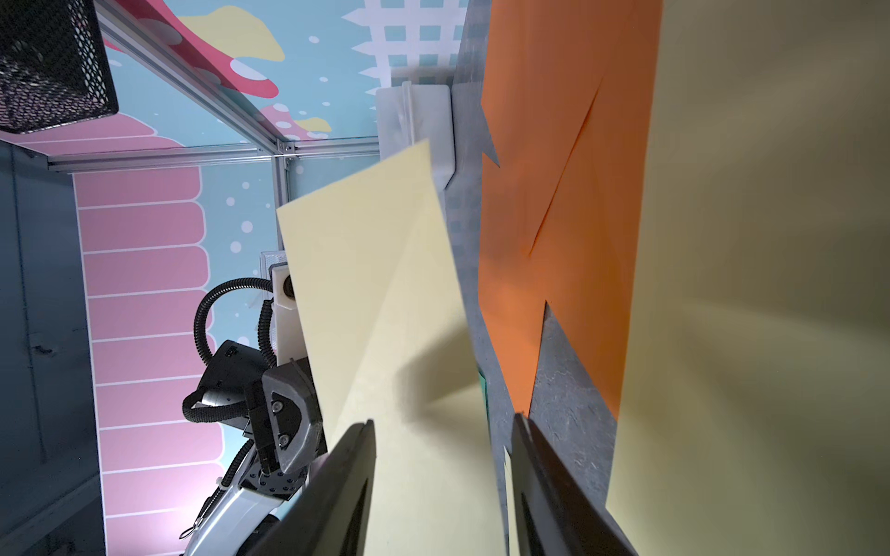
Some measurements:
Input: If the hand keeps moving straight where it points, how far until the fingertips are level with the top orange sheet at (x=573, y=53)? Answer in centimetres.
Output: 10.9
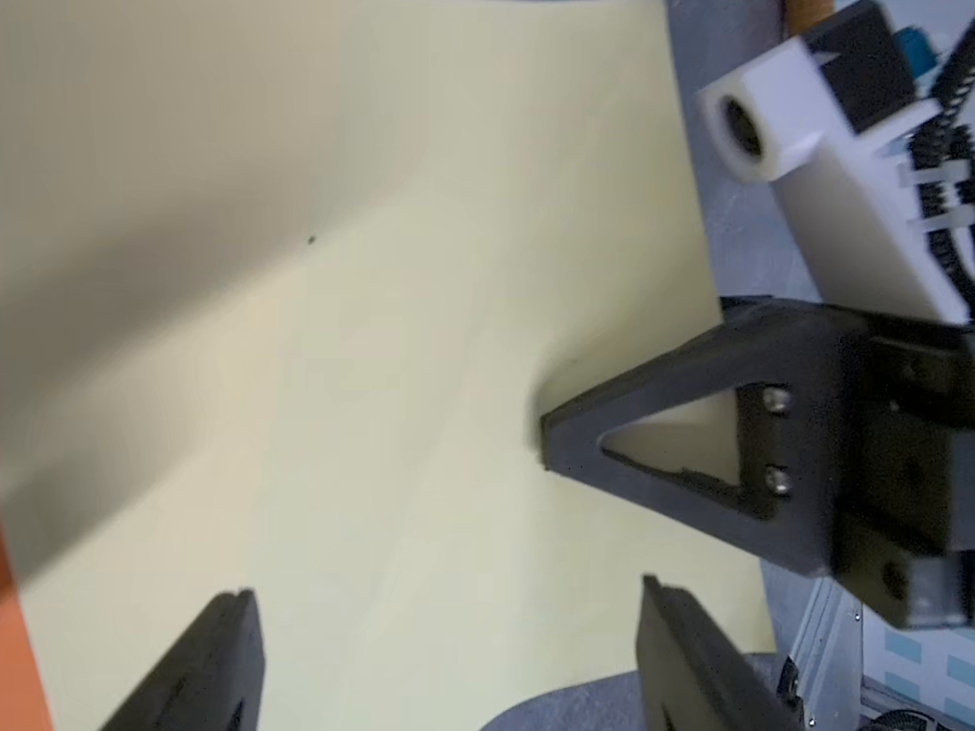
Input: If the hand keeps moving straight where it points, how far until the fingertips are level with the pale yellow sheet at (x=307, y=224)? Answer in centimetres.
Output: 5.9
